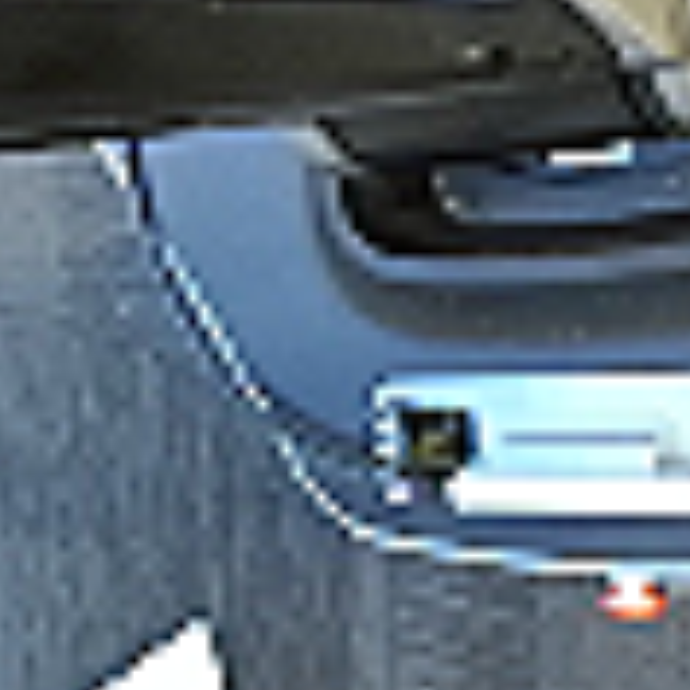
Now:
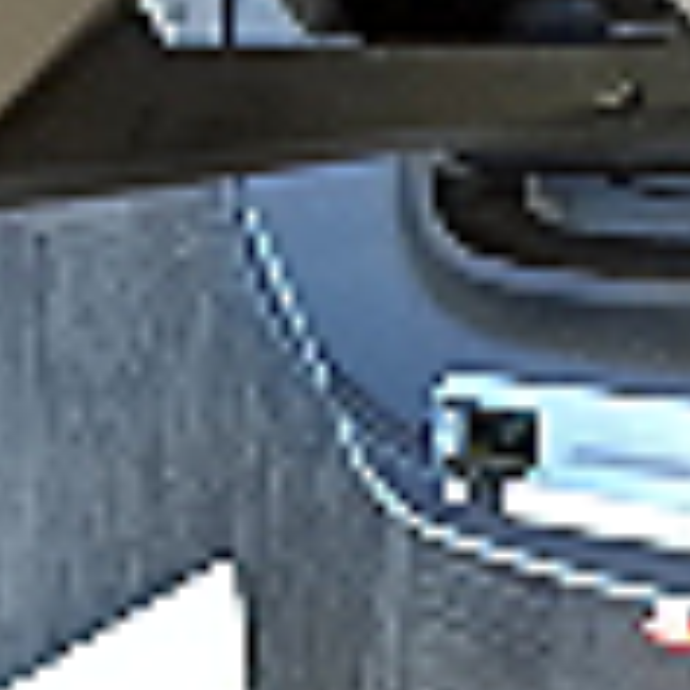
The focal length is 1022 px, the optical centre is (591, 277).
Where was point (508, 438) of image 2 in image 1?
[444, 438]
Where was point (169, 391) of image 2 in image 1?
[121, 460]
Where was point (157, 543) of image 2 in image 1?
[128, 616]
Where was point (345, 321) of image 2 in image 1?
[273, 343]
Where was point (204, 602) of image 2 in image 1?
[175, 666]
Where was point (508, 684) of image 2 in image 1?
out of view
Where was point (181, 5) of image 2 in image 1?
hidden
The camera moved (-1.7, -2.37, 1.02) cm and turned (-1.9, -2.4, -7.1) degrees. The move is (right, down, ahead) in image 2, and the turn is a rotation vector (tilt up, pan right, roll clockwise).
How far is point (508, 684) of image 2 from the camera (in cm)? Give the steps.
Match in image 1: out of view, so can't triangulate
Depth ≈ 94.0 cm
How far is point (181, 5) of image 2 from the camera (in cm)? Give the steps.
Match in image 1: hidden, so can't triangulate
Depth ≈ 52.9 cm
